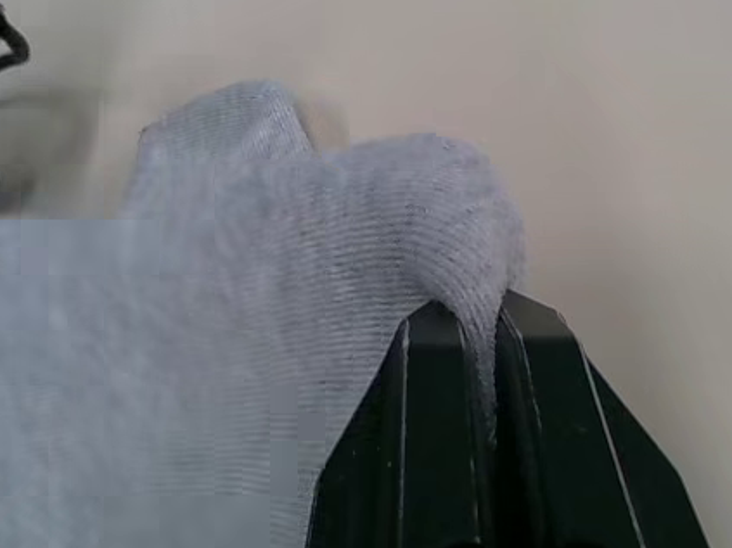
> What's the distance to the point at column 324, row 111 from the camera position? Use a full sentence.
The depth of the point at column 324, row 111 is 209 mm.
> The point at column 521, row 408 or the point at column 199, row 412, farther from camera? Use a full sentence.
Ranking the point at column 521, row 408 and the point at column 199, row 412 by depth, the farther comes out as the point at column 199, row 412.
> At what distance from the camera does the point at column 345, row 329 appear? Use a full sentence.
As far as I can tell, the point at column 345, row 329 is 113 mm from the camera.
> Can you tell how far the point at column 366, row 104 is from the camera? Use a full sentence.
From the viewpoint of this photo, the point at column 366, row 104 is 201 mm away.
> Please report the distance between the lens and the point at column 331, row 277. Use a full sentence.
The distance from the camera to the point at column 331, row 277 is 115 mm.
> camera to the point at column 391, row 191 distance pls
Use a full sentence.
Seen from the camera, the point at column 391, row 191 lies at a depth of 104 mm.
